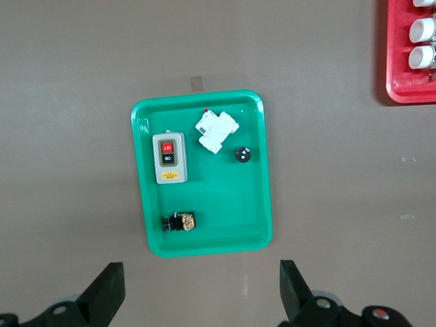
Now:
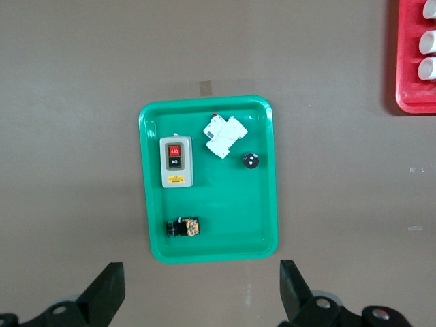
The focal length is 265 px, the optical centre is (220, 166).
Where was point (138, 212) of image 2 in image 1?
[135, 208]
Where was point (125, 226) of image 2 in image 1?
[122, 222]
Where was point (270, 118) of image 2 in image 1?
[261, 112]
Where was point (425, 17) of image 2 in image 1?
[415, 5]
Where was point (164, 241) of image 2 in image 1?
[161, 236]
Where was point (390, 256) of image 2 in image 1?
[383, 244]
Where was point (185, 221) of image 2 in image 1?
[181, 215]
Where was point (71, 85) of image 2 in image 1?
[63, 84]
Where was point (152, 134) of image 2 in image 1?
[145, 131]
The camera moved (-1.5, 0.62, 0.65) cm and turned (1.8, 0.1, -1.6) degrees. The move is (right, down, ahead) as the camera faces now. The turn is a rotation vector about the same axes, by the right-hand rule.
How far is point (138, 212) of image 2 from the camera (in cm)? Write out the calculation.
In image 1: (135, 208)
Lens distortion: small
Without the rotation = (135, 208) rotated by (-1.8, -0.1, 1.6) degrees = (133, 214)
Disparity in x = 133 - 138 = -5 px, too small to triangulate
Depth by eye: about 56.6 cm
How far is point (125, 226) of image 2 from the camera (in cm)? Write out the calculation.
In image 1: (122, 222)
Lens distortion: small
Without the rotation = (122, 222) rotated by (-1.8, -0.1, 1.6) degrees = (119, 228)
Disparity in x = 119 - 125 = -6 px, too small to triangulate
Depth by eye: about 57.0 cm
